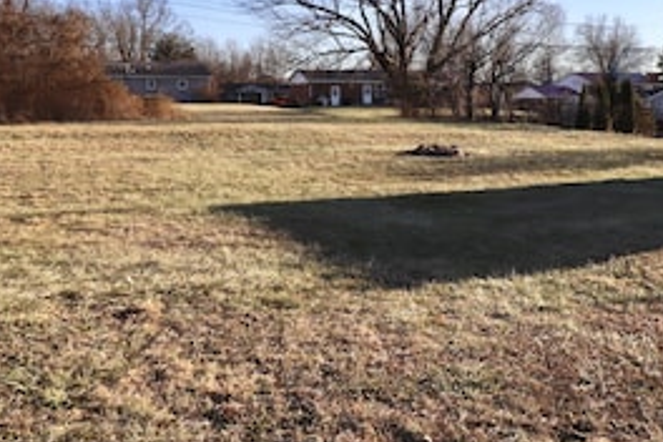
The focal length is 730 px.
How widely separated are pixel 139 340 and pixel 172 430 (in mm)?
1252

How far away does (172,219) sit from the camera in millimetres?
8573

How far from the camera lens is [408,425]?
3.31 metres

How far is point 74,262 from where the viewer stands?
21.1ft

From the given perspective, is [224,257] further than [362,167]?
No

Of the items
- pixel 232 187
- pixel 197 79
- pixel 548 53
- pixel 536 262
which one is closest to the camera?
pixel 536 262

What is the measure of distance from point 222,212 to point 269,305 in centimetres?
406

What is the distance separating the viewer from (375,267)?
6391 mm

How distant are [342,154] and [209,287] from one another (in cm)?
1170

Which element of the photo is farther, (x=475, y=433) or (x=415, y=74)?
(x=415, y=74)

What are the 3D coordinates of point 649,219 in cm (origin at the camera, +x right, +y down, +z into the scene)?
(393, -2, 873)

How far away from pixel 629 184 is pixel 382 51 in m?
27.7

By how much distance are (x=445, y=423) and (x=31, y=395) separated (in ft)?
6.34

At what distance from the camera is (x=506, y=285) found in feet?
18.7

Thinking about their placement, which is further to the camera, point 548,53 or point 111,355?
point 548,53

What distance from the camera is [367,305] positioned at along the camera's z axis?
17.1 feet

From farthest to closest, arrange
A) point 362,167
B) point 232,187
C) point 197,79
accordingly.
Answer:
point 197,79 > point 362,167 > point 232,187

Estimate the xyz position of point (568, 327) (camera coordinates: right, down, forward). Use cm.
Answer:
(151, 66, 461)

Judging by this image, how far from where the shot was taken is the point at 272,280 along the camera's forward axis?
19.3 ft

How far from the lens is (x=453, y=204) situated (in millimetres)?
10167

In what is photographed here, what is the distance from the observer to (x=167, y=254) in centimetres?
675

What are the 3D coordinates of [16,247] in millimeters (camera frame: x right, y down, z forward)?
(-2778, 192, 7010)

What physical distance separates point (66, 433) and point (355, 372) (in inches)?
53.6
